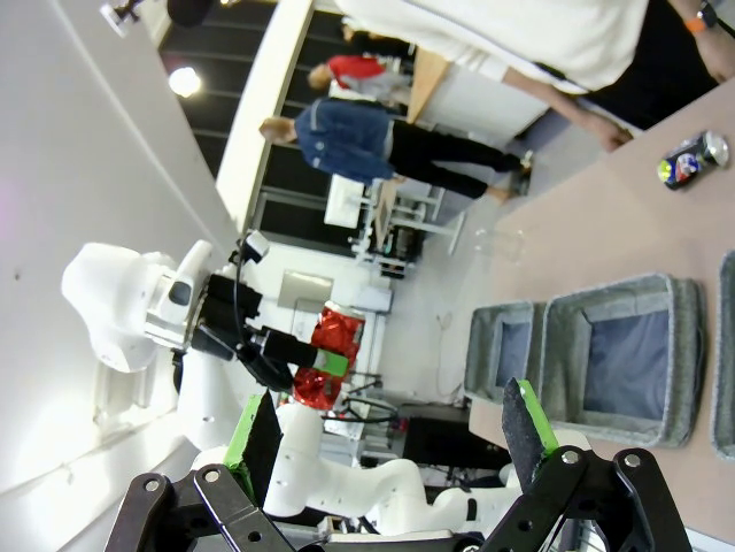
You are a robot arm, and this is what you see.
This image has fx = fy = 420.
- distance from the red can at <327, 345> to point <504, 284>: 724 mm
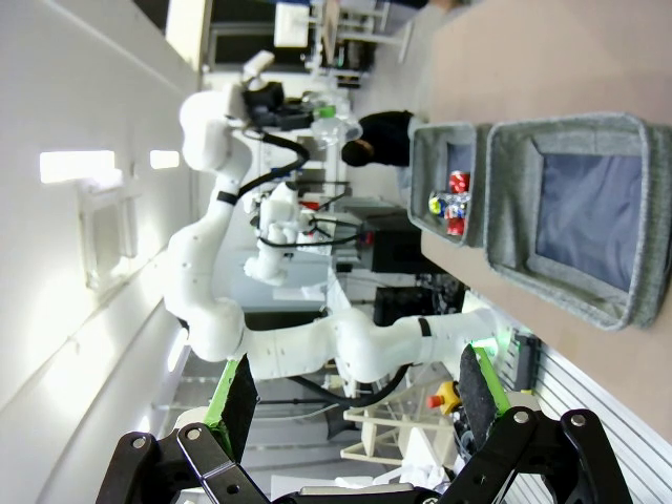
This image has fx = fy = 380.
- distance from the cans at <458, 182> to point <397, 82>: 3565 mm
